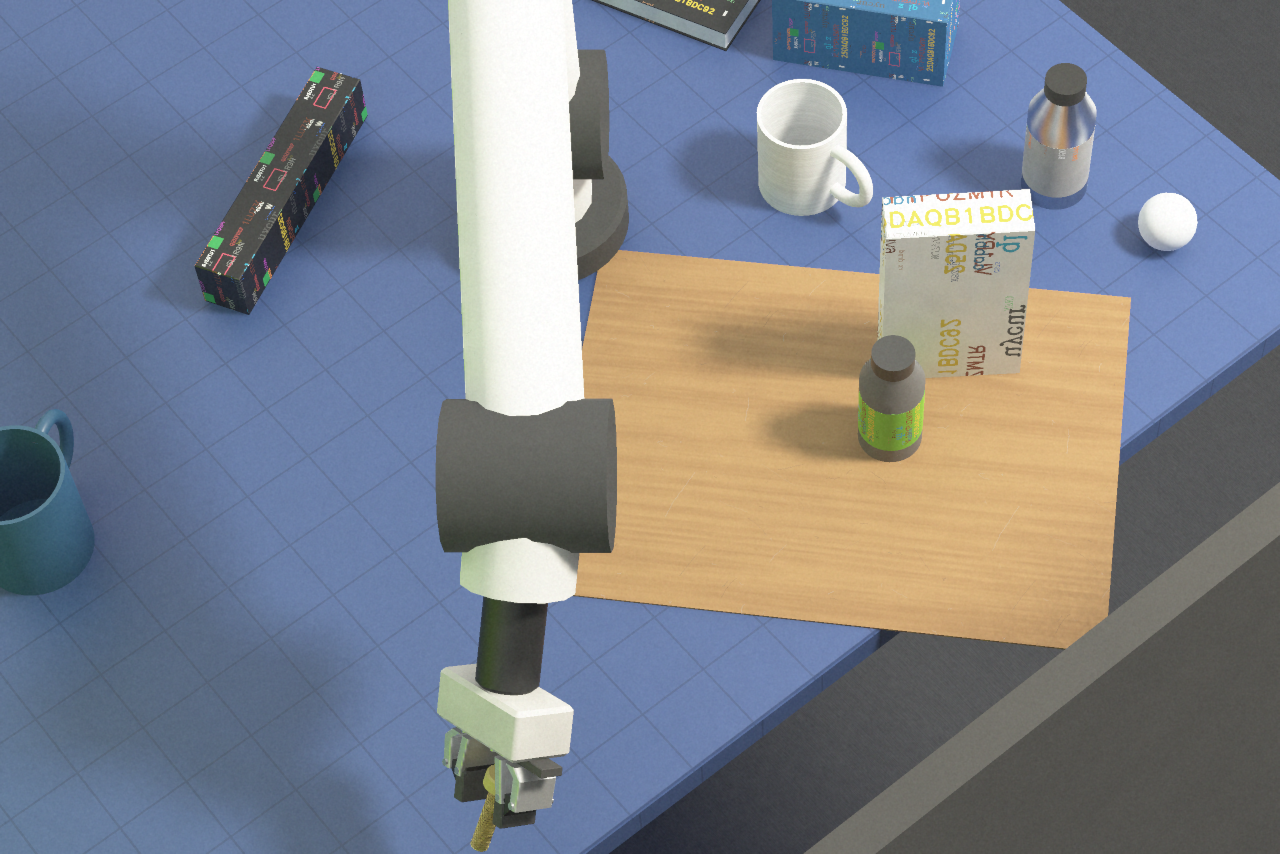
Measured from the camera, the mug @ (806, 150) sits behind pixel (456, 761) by 0.3 m.
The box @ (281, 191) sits 2.1 m from the camera.
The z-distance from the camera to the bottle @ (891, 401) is 1.9 m.
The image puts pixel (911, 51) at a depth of 2.2 m.
